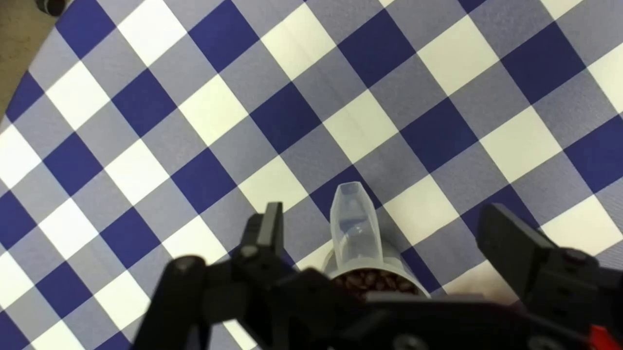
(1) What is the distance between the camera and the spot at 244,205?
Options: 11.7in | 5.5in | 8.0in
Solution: 11.7in
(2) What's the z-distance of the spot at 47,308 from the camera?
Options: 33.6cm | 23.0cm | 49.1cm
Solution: 33.6cm
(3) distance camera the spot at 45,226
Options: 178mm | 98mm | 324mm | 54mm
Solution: 324mm
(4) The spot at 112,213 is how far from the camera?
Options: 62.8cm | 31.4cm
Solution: 31.4cm
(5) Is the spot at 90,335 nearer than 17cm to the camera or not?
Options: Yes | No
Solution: No
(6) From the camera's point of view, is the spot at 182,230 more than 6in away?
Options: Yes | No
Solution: Yes
